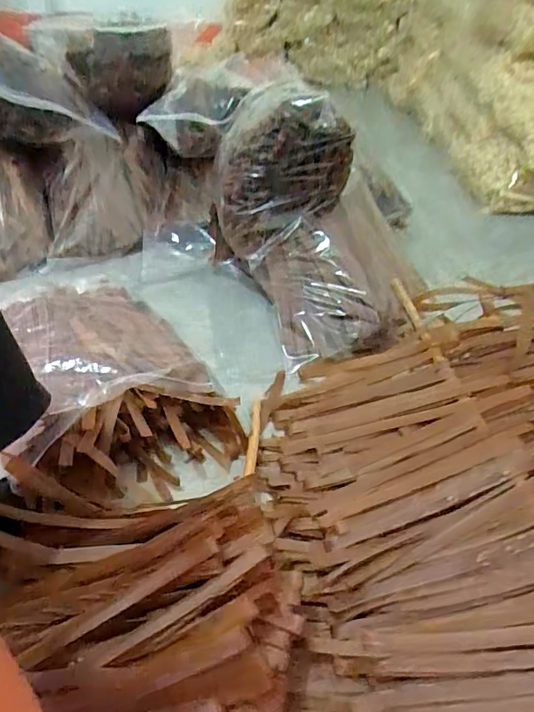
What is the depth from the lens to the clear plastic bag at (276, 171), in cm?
91.7
